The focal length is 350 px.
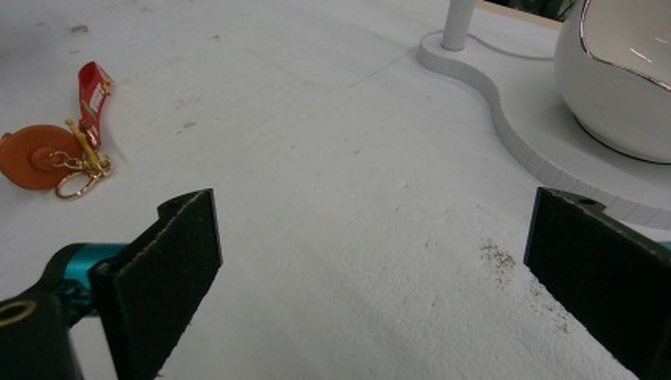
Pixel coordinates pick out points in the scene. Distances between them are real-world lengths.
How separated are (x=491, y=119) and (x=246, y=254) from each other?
0.195m

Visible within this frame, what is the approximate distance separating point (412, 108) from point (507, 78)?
7.9 centimetres

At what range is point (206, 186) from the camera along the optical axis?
0.212 metres

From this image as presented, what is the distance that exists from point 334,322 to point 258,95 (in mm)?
192

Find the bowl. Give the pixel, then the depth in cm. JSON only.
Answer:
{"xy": [625, 72], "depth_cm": 16.8}

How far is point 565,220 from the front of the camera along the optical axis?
3.24 inches

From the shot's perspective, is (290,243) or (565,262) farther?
(290,243)

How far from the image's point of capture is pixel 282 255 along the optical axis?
7.04 inches

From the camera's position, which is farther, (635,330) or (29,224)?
(29,224)

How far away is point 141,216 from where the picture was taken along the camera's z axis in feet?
0.649

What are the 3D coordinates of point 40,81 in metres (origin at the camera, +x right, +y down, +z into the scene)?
(-0.260, -0.095, 0.301)

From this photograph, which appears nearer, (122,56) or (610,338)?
(610,338)

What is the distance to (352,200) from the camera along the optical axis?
20.3 centimetres

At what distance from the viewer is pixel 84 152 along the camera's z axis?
21.8cm

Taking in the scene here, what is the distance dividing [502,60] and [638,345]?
0.883 ft

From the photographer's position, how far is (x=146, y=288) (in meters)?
0.064

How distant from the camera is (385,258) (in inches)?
6.94

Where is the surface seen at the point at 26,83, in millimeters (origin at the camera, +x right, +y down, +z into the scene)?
(-270, -93, 299)
